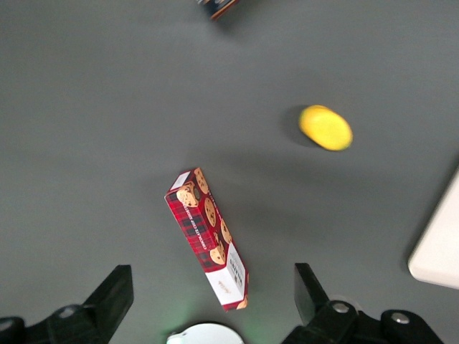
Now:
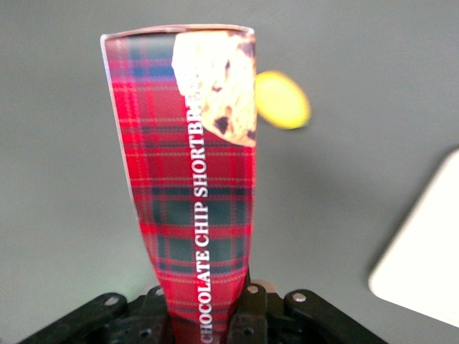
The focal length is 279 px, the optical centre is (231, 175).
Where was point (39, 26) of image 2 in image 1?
[104, 106]
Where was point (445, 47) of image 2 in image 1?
[422, 73]
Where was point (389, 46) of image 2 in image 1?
[381, 79]
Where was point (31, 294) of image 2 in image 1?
hidden
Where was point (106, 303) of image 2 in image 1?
on the gripper
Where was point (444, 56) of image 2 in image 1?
[422, 79]
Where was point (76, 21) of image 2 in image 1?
[134, 97]
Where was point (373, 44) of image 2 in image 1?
[369, 79]
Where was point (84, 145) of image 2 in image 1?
[146, 192]
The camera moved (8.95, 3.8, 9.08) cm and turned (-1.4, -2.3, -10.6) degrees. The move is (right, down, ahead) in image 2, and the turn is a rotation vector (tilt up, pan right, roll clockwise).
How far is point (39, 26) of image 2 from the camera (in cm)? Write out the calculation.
In image 1: (104, 106)
Lens distortion: small
Without the rotation = (104, 106) rotated by (1.4, 2.3, 10.6) degrees = (132, 79)
Shift in x = 132 - 39 = 93 px
Pixels from centre = 132 - 231 = -99 px
Depth = (focal length · move right - pixels from centre · move ahead) / shift = (279 · 8.95 - (-99) · 9.08) / 93 = (2497.05 - (-898.92)) / 93 = 3395.97 / 93 = 36.5 cm
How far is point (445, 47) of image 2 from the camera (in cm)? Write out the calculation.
In image 1: (422, 73)
Lens distortion: small
Without the rotation = (422, 73) rotated by (1.4, 2.3, 10.6) degrees = (457, 102)
Shift in y = 102 - 47 = 55 px
Pixels from centre = 102 - 175 = -73 px
Depth = (focal length · move down - pixels from centre · move ahead) / shift = (279 · 3.8 - (-73) · 9.08) / 55 = (1060.2 - (-662.84)) / 55 = 1723.04 / 55 = 31.3 cm
